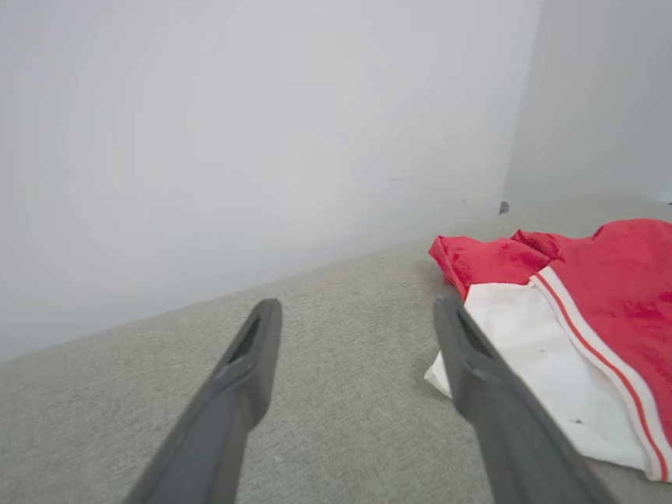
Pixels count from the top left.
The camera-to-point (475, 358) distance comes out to 3 inches.
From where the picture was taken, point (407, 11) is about 18 inches away.
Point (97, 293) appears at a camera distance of 17 inches.
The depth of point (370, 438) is 8 inches.
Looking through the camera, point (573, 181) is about 32 inches away.
